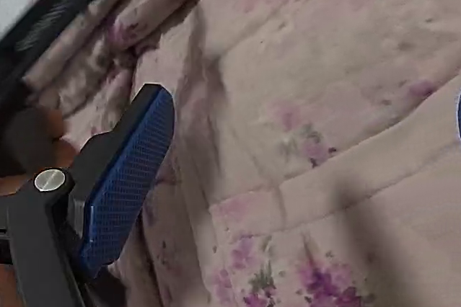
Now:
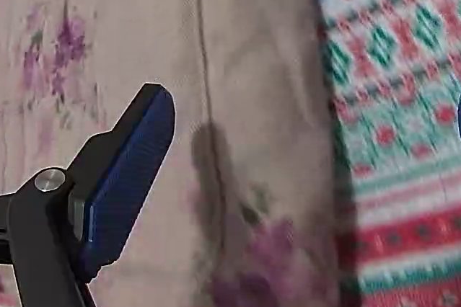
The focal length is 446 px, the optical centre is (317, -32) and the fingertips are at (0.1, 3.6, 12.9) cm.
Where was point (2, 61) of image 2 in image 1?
[195, 292]
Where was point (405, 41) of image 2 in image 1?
out of view
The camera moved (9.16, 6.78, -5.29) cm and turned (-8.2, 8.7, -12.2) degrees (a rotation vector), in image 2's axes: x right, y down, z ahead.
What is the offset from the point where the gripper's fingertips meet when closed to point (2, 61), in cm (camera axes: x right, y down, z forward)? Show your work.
In image 1: (195, 292)
Lens distortion: too large to triangulate
Depth ≈ 25.4 cm
Right of the camera ≈ -22.4 cm
Down from the camera ≈ 6.6 cm
Offset = (right, down, depth) - fingertips = (-22.4, 6.6, 25.4) - (0.1, 3.6, 12.9) = (-22.5, 3.0, 12.5) cm
Between the fingers? no
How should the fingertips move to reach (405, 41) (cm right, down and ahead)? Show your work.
In image 1: out of view, so can't triangulate
Depth ≈ 15.9 cm
Right of the camera = (x - centre x) * depth / focal length = (405 - 317) * 15.9 / 446 = 3.1 cm
Down from the camera = (y - centre y) * depth / focal length = (41 - (-32)) * 15.9 / 446 = 2.6 cm
Offset = (right, down, depth) - fingertips = (3.1, 2.6, 15.9) - (0.1, 3.6, 12.9) = (3.0, -1.0, 3.0) cm
Between the fingers? no
